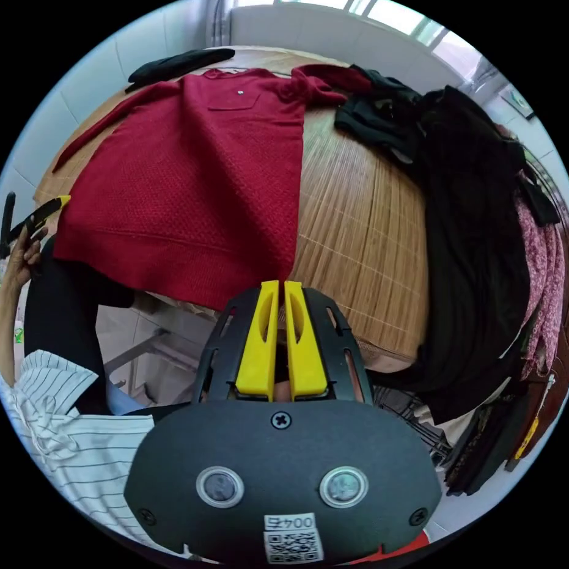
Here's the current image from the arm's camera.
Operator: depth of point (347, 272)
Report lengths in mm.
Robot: approximately 262 mm
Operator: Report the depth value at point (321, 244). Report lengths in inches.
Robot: approximately 10.4 in
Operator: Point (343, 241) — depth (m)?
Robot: approximately 0.272 m
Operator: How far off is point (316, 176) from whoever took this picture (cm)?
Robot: approximately 28.5 cm
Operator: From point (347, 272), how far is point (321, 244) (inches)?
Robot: approximately 2.4 in
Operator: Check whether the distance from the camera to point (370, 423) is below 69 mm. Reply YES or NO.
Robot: YES
